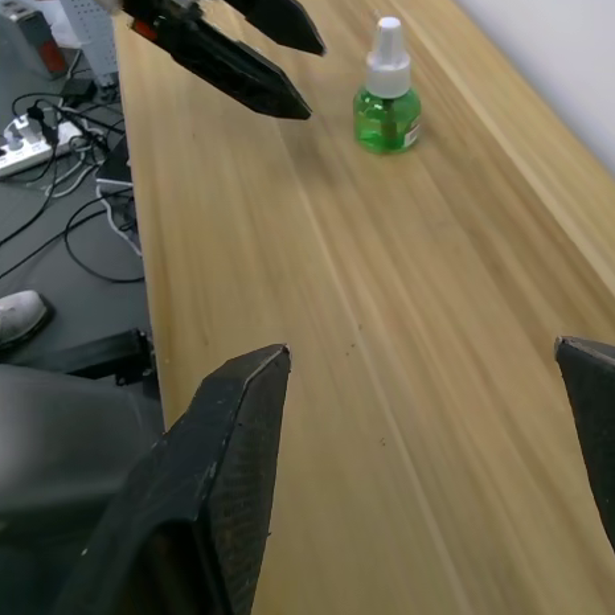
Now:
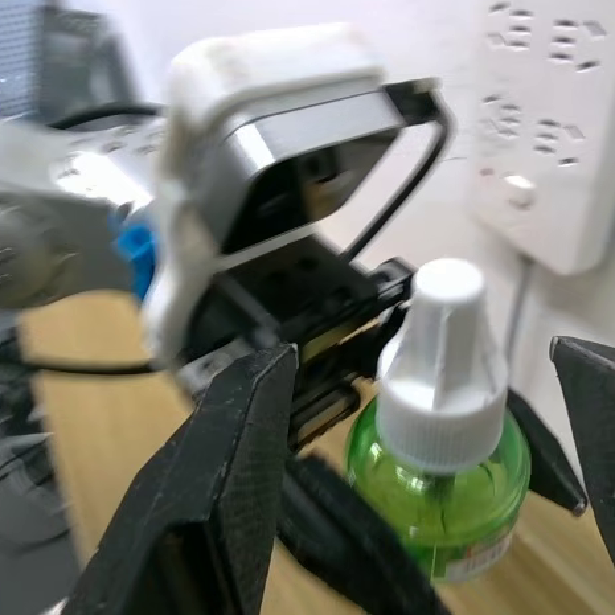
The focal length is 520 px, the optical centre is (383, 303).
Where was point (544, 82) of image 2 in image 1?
out of view
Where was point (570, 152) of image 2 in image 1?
out of view
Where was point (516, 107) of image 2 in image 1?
out of view
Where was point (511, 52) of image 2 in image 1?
out of view
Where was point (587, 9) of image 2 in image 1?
out of view
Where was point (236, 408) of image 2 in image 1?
on the gripper
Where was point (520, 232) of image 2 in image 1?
out of view
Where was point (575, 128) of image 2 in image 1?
out of view
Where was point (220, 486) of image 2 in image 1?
on the gripper
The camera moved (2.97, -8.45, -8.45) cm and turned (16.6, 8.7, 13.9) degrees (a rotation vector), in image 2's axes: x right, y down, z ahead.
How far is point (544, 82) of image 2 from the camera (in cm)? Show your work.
In image 1: out of view, so can't triangulate
Estimated depth ≈ 22.3 cm
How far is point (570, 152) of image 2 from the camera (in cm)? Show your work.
In image 1: out of view, so can't triangulate
Estimated depth ≈ 22.9 cm
